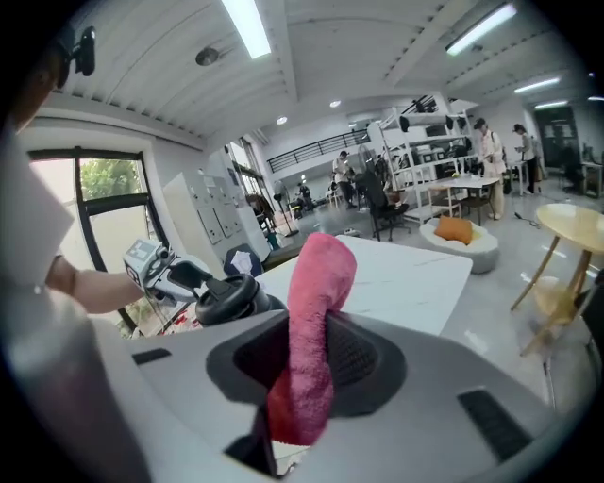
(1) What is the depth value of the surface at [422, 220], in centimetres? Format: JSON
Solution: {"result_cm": 197.3}
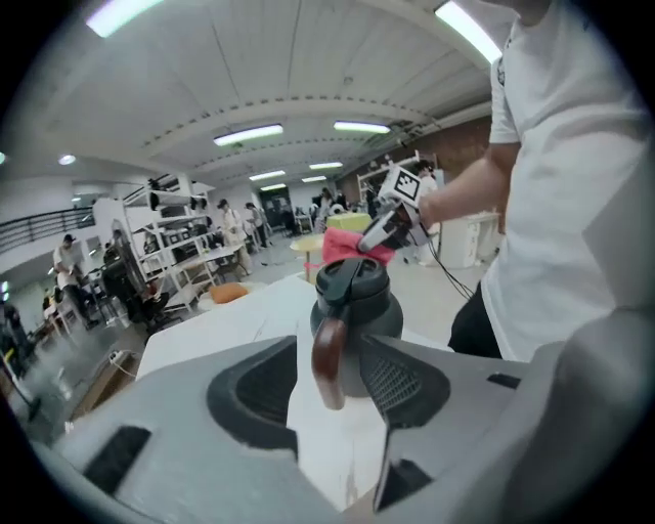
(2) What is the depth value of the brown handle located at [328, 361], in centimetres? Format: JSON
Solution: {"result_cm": 11.7}
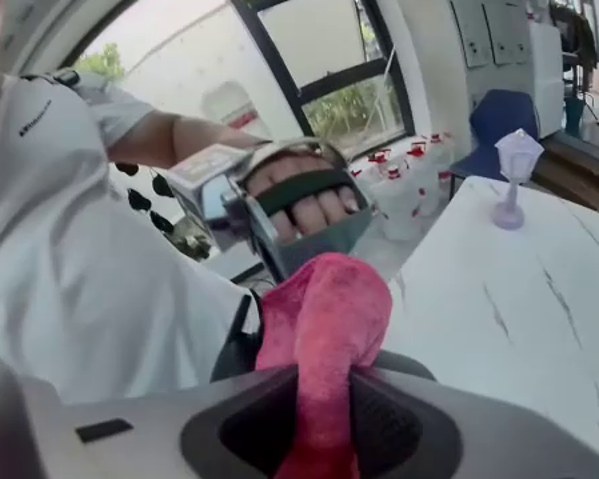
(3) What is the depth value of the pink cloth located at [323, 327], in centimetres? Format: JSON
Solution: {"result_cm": 9.3}
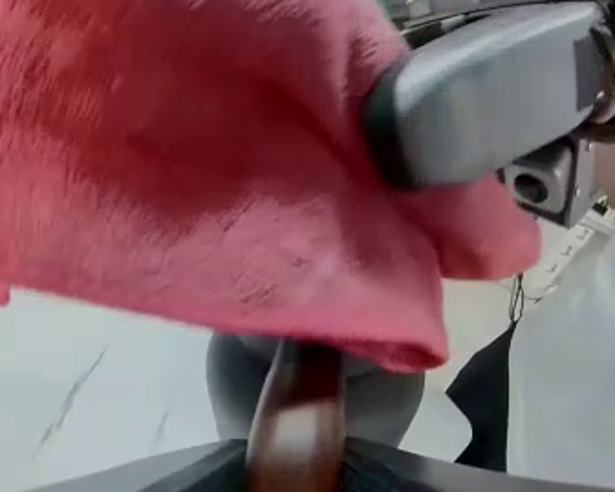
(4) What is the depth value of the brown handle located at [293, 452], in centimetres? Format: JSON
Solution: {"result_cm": 5.5}
